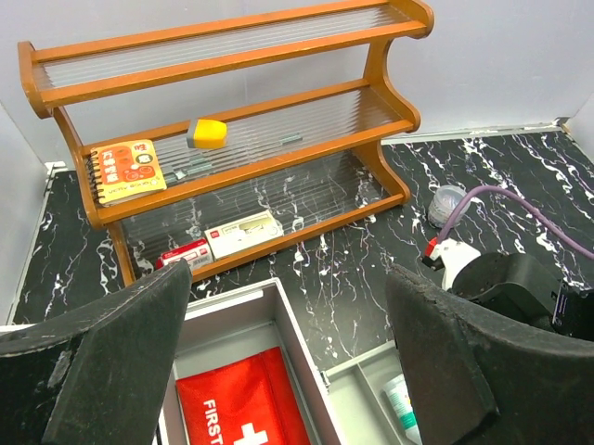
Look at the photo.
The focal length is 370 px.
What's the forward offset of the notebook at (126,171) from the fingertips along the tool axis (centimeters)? Approx. 26.6 centimeters.
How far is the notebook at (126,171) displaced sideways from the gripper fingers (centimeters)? Looks like 20.9 centimeters left.
